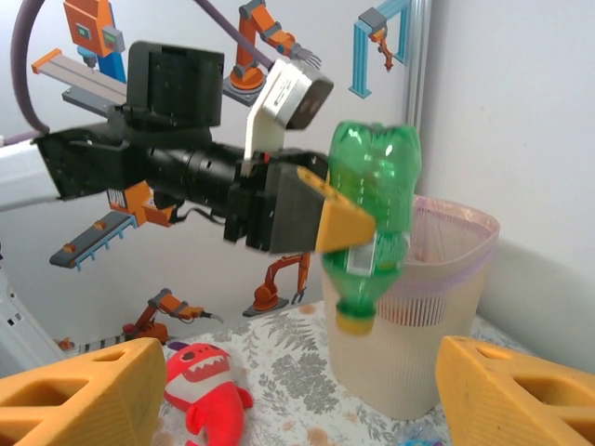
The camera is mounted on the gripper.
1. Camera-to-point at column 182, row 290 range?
around 830 mm
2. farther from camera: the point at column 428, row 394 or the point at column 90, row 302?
the point at column 90, row 302
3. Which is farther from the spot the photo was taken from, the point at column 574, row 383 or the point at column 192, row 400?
the point at column 192, row 400
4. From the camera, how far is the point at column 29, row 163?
around 308 mm
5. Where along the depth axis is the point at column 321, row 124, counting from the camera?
around 829 mm
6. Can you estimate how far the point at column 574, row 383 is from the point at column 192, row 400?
around 591 mm
